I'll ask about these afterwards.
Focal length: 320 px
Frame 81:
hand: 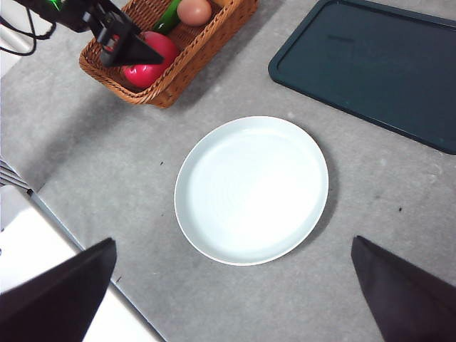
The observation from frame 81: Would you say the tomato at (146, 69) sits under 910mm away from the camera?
yes
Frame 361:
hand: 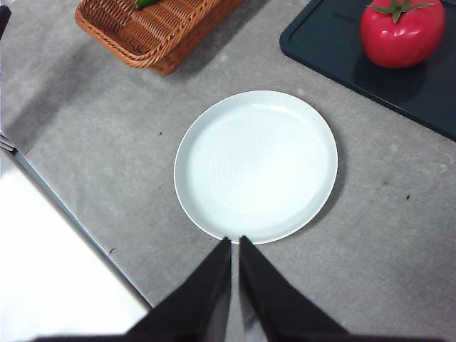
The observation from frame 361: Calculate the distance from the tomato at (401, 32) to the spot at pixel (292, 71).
129mm
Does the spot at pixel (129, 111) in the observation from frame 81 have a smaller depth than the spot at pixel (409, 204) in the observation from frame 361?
no
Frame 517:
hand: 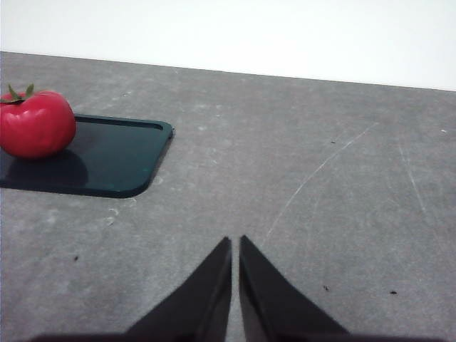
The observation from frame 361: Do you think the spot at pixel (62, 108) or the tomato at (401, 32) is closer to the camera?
the tomato at (401, 32)
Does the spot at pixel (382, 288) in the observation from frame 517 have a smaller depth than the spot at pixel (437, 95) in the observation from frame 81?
yes
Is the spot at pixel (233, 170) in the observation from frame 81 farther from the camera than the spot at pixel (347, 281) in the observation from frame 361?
yes
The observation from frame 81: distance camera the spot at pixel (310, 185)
361mm
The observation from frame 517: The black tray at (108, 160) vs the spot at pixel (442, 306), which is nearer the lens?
the spot at pixel (442, 306)
